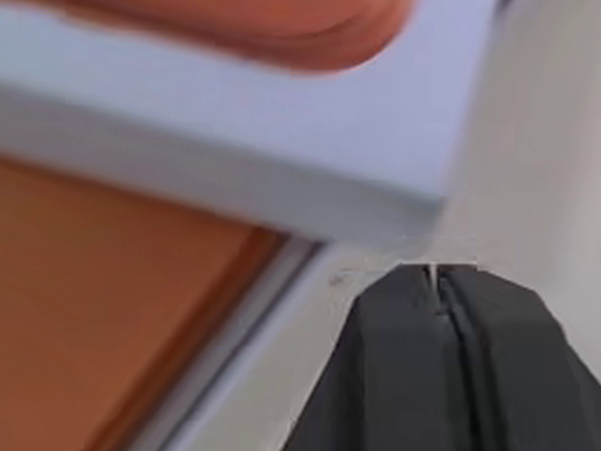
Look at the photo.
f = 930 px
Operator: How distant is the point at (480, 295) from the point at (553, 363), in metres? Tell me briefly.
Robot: Somewhere around 0.013 m.
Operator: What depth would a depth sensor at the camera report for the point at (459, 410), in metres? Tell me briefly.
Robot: Around 0.070 m.
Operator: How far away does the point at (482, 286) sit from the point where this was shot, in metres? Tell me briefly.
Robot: Approximately 0.085 m.
